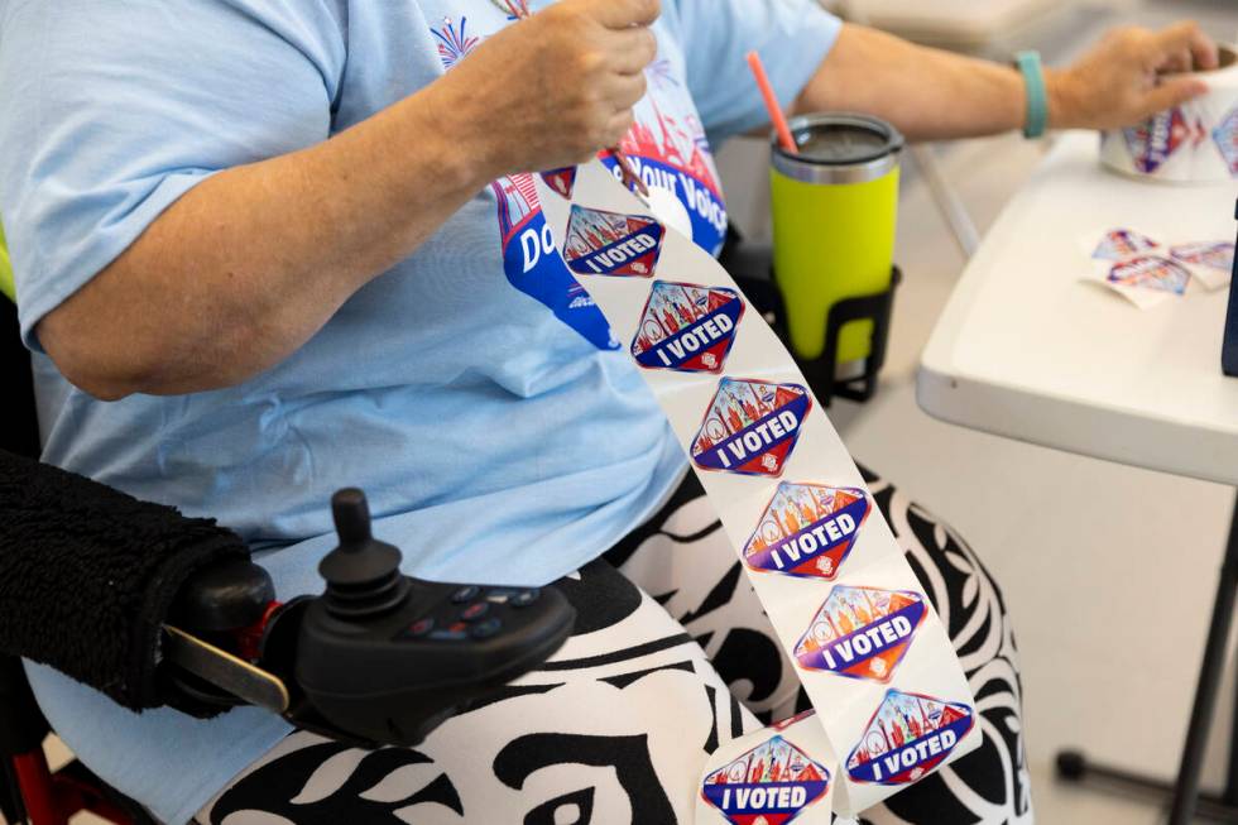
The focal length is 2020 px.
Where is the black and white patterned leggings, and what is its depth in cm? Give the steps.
Position in the image: (652, 701)
Opposite edges: (204, 809), (1006, 632)
Size in pixels = sqrt((1006 - 204)^2 + (809 - 632)^2) = 821 px
True size ≈ 46.9 cm
Distance from the camera = focal length * true size / size in pixels = 2020 * 46.9 / 821 = 115.4 cm
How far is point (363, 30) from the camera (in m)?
1.133
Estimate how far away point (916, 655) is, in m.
1.174
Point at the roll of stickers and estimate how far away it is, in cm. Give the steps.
Position in the image: (773, 524)
Opposite edges: (601, 166), (895, 792)
Size in pixels = sqrt((895 - 601)^2 + (792 - 166)^2) = 692 px
True size ≈ 39.8 cm
Distance from the camera = focal length * true size / size in pixels = 2020 * 39.8 / 692 = 116.2 cm
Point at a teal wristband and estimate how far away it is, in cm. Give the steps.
Position in the image: (1033, 92)
Opposite edges: (1028, 51), (1039, 137)
Size in pixels = sqrt((1039 - 1028)^2 + (137 - 51)^2) = 87 px
True size ≈ 6.3 cm
Distance from the camera = focal length * true size / size in pixels = 2020 * 6.3 / 87 = 146.3 cm
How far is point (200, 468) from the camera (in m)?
1.192
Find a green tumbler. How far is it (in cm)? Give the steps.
Position in the image: (833, 225)
Opposite edges: (817, 356), (843, 114)
Size in pixels = sqrt((843 - 817)^2 + (356 - 114)^2) = 243 px
True size ≈ 16.0 cm
Distance from the camera = focal length * true size / size in pixels = 2020 * 16.0 / 243 = 133.0 cm
